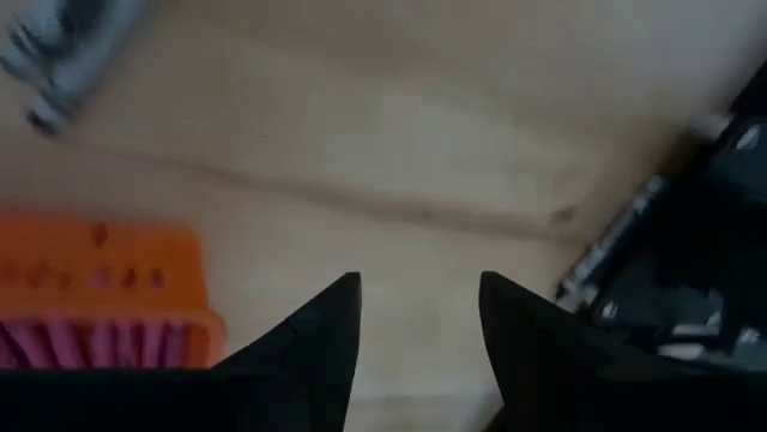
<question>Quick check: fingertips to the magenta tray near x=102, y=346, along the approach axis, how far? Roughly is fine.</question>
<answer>~0.02 m</answer>
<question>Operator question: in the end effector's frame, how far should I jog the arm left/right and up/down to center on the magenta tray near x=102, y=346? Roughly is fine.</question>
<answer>0.12 m to the left / 0.04 m down</answer>
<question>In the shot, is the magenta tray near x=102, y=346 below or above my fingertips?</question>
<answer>below</answer>
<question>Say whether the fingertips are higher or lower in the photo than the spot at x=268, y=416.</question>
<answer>higher</answer>
